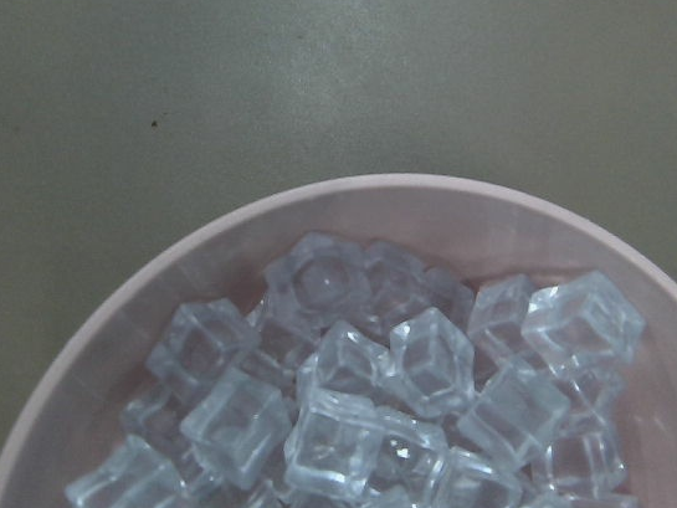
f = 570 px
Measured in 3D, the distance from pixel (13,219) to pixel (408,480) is 7.1 inches.
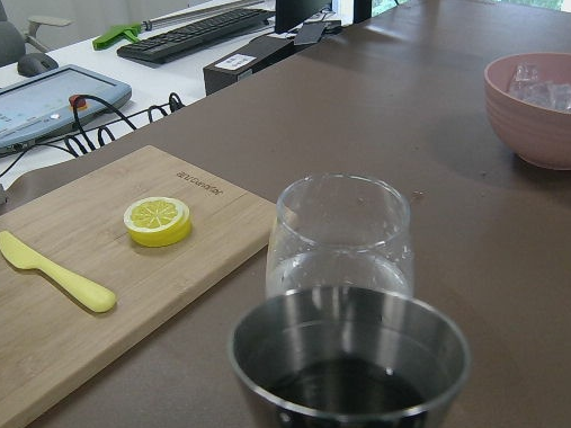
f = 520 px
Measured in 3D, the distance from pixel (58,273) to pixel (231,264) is 6.1 inches.
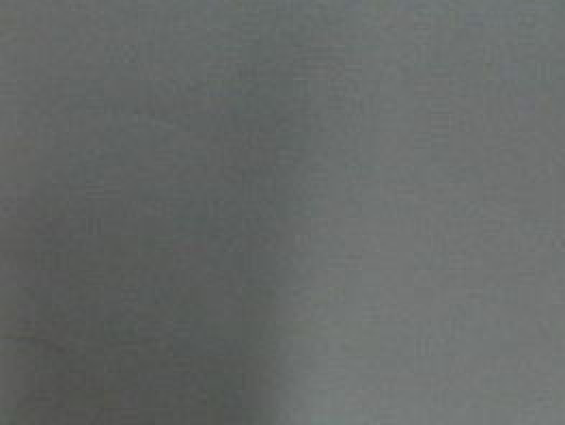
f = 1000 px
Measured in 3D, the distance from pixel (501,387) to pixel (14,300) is 7.0 inches.
